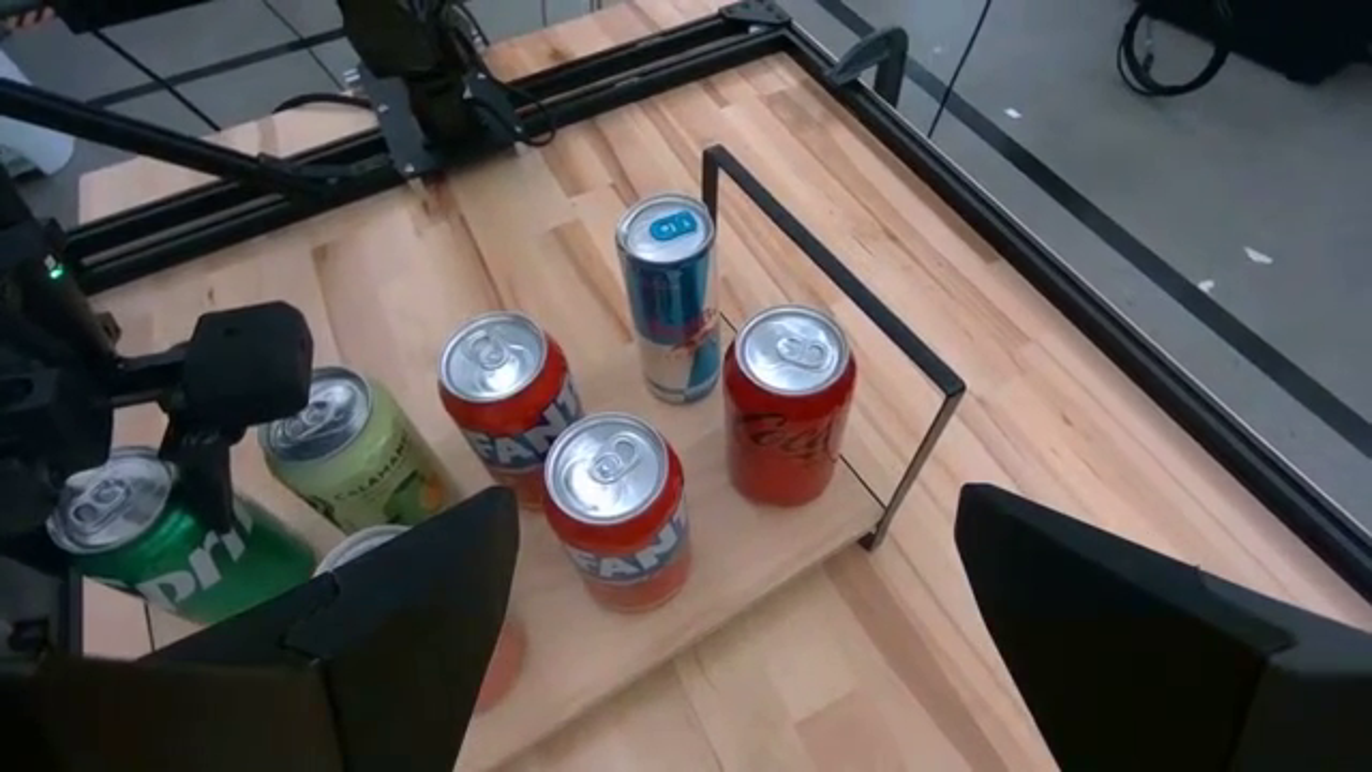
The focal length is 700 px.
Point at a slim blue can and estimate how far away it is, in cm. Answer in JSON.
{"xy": [669, 290], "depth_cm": 37.4}
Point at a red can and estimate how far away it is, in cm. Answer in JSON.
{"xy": [792, 408], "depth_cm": 32.6}
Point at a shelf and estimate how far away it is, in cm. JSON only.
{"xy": [740, 577], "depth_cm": 39.8}
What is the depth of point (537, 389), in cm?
33.9
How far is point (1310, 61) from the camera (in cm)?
198.1
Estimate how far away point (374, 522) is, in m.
0.36
